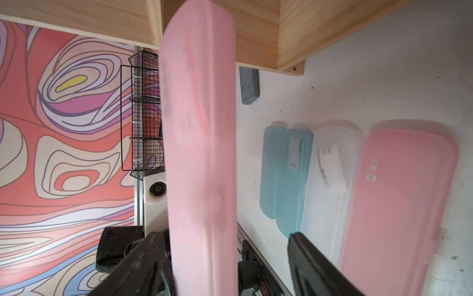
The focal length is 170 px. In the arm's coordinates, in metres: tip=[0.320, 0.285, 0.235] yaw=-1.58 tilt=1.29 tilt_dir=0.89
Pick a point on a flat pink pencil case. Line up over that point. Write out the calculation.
Flat pink pencil case: at (398, 205)
Where the gripper would land: (430, 217)
Gap right in the image ≈ -0.023 m
Gap up in the image ≈ 0.008 m
Image right, in the arm's axes = (cos(yaw), sin(yaw)) = (cos(-1.58), sin(-1.58)) = (-0.009, -1.000)
Image up, in the arm's axes = (-sin(yaw), cos(yaw)) = (1.000, -0.009)
Move = gap right * image right + gap up * image up = -0.023 * (-0.009, -1.000) + 0.008 * (1.000, -0.009) = (0.008, 0.023) m
Goal = tip + move = (0.320, 0.285) + (0.008, 0.023) = (0.328, 0.308) m
Distance to move = sqrt(0.008^2 + 0.023^2) = 0.024 m
Lined up before the move (within 0.02 m)? 0.024 >= 0.02, so no
